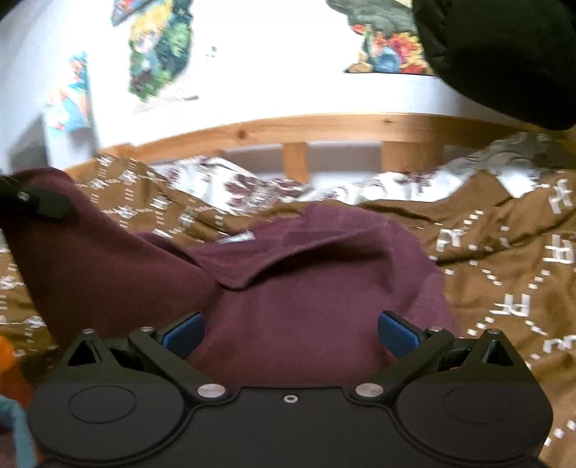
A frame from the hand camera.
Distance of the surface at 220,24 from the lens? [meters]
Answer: 0.456 m
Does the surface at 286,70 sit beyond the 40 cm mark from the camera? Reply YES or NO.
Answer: YES
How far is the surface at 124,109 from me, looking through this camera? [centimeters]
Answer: 61.9 cm
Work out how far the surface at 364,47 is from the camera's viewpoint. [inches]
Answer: 16.4 in
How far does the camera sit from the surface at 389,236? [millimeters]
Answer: 198 mm
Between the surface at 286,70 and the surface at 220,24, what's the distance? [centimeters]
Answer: 22.2 cm
